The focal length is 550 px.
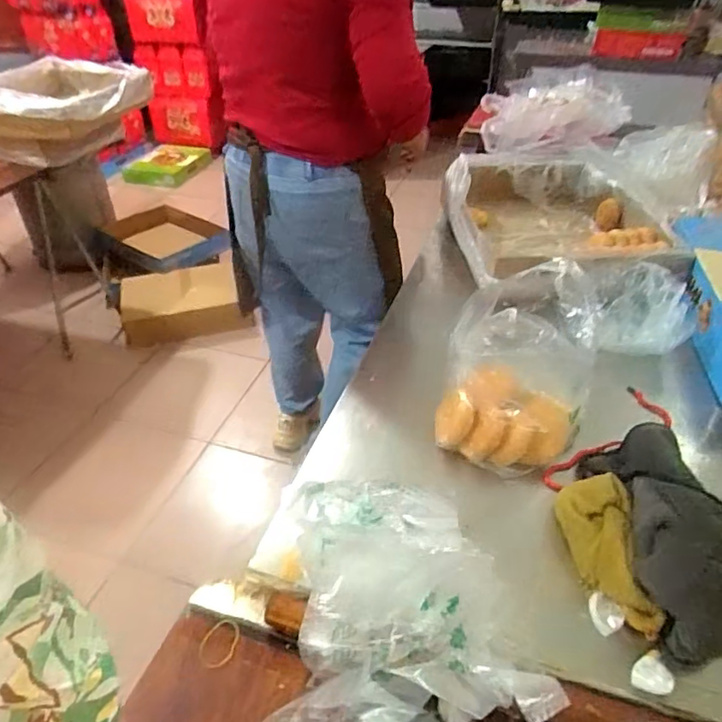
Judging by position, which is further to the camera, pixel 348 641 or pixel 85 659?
pixel 348 641

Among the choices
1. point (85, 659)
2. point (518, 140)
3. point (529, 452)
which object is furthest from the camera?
point (518, 140)

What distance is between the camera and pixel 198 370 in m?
1.798

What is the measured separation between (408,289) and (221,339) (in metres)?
1.136

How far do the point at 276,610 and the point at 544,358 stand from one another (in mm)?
362

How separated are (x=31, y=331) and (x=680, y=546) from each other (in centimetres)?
209.3

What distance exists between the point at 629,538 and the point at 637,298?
394mm

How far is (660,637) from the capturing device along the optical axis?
47.1 centimetres

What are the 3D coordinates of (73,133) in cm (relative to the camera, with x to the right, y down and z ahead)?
(-76.6, -60.4, 146.4)

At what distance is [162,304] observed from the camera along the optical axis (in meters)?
1.978

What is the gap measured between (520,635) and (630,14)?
2187 millimetres

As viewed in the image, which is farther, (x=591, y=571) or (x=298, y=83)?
(x=298, y=83)

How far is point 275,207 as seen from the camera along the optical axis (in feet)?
3.361

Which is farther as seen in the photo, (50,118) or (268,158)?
(50,118)

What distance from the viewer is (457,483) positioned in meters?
0.636

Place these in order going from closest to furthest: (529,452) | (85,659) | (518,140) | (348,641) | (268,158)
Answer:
1. (85,659)
2. (348,641)
3. (529,452)
4. (268,158)
5. (518,140)

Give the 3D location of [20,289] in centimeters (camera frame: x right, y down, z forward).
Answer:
(-146.8, -30.8, 237.6)

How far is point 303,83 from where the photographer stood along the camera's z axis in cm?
91.1

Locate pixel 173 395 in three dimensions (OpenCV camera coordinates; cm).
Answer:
(-57.6, 10.6, 168.8)

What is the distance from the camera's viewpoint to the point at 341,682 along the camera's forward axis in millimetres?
449

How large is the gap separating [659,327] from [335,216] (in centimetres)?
56.7

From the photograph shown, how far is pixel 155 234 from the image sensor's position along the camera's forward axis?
2400 mm

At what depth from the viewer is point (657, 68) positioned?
2.029 metres
